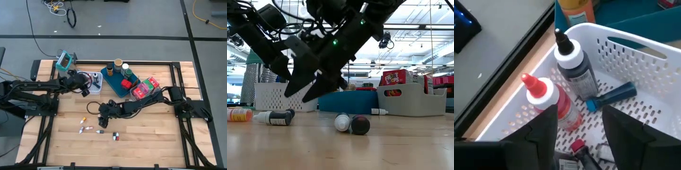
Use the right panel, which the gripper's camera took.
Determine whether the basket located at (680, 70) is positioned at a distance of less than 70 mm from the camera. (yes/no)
No.
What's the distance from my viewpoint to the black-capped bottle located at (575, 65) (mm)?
155 mm from the camera.
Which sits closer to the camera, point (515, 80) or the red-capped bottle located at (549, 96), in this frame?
The red-capped bottle located at (549, 96) is in front.
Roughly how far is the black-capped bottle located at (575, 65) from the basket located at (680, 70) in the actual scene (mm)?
Somewhere around 98 mm.
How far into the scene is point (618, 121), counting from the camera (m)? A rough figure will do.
0.08 m, roughly.
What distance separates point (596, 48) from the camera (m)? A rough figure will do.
About 0.20 m.
